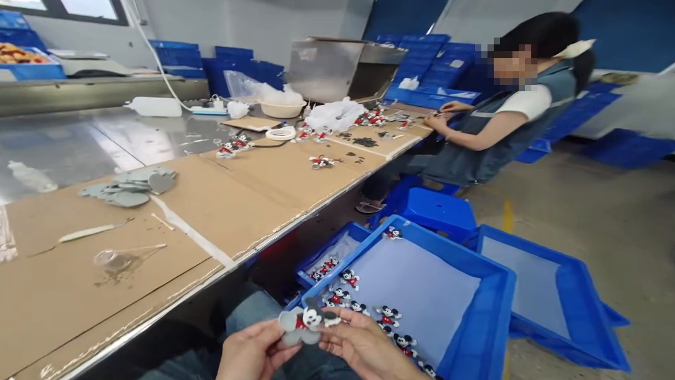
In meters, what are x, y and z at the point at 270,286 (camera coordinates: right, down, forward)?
(-0.327, 0.639, 0.891)

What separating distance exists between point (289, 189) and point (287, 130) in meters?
0.425

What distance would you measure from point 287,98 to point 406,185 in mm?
937

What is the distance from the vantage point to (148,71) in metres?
0.868

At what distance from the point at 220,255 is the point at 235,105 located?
0.884m

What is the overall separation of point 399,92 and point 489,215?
1.515 m

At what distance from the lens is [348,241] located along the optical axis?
943 mm

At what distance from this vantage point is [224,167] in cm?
48.6

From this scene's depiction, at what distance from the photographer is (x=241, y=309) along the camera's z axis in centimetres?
37.3

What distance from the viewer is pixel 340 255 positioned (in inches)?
34.42

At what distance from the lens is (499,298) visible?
743 millimetres

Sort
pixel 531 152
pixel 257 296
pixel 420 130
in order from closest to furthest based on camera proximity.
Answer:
pixel 257 296
pixel 420 130
pixel 531 152

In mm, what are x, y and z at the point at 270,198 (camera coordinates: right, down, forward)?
(-155, 28, 428)

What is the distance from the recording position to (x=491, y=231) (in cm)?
135.3

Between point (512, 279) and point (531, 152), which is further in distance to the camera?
point (531, 152)

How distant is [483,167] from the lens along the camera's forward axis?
1162mm

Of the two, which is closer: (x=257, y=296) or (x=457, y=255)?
(x=257, y=296)

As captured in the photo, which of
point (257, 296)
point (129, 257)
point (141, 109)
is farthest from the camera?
point (141, 109)

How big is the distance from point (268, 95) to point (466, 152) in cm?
101.5

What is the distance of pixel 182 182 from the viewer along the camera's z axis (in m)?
0.384

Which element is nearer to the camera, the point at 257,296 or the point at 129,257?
the point at 129,257

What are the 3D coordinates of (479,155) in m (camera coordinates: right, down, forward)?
(0.619, -0.207, 1.131)

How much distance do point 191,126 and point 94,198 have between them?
73.2 cm
